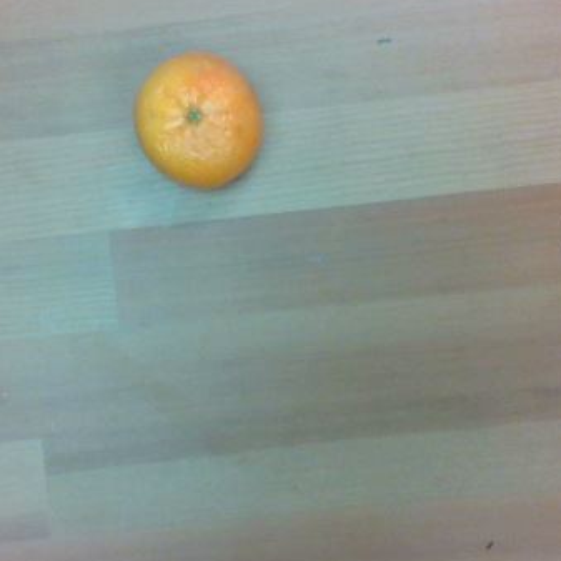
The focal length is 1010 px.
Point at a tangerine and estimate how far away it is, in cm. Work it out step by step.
Pixel: (198, 120)
Opposite edges: (151, 72), (246, 166)
Span in pixels = sqrt((246 - 151)^2 + (166 - 72)^2) = 134 px
True span ≈ 5.1 cm
Depth = focal length * true span / span in pixels = 1010 * 5.1 / 134 = 38.4 cm
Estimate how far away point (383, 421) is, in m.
0.406
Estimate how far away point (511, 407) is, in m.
0.406
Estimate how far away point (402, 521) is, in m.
0.404
